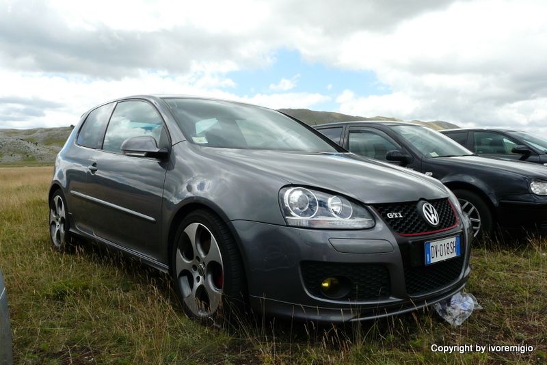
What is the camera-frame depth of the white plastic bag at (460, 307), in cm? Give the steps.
Edge pixels: (442, 318), (474, 297)
Real size parallel to the image plane ≈ 25.0 cm
Apparent size = √((474 − 442)² + (318 − 297)²) = 38 px
Focal length ≈ 460 px
Distance from the camera = focal length × real size ÷ apparent size = 460 × 25.0 ÷ 38 = 302.6 cm
